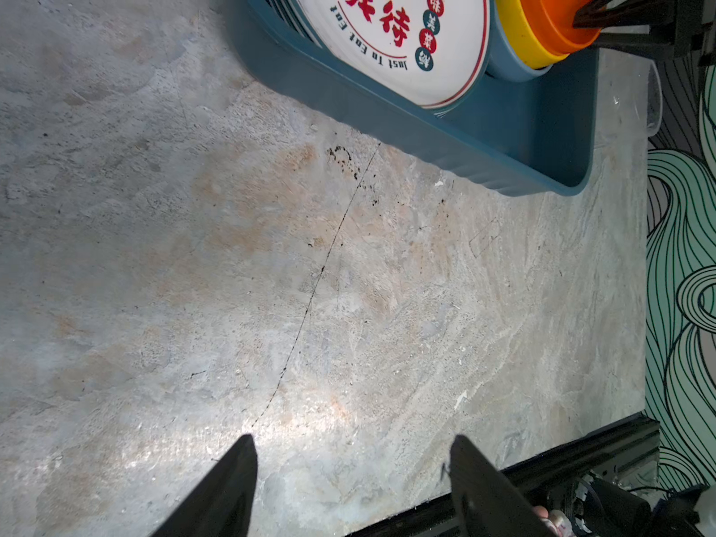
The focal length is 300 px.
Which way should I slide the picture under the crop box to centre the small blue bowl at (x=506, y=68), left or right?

left

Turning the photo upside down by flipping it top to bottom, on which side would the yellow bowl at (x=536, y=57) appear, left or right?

right

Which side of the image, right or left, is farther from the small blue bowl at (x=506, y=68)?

left

